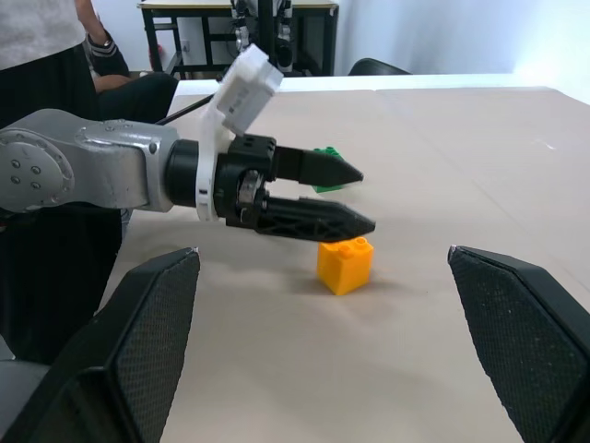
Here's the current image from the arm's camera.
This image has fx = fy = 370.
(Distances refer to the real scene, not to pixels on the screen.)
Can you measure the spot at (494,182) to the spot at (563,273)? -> 15.7 centimetres.
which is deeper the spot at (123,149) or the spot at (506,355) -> The spot at (123,149).
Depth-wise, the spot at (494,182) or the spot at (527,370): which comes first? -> The spot at (527,370).
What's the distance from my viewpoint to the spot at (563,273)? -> 30.5 centimetres.
